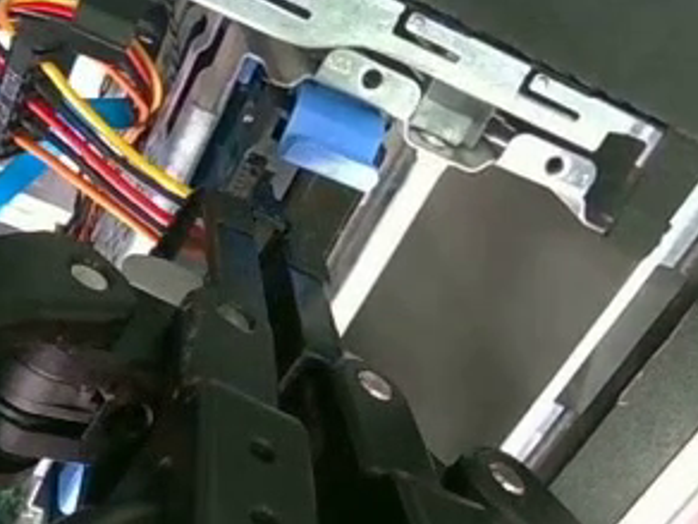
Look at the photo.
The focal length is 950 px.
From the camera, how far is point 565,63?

0.147 meters

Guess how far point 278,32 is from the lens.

0.141 meters

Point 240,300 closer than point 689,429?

yes

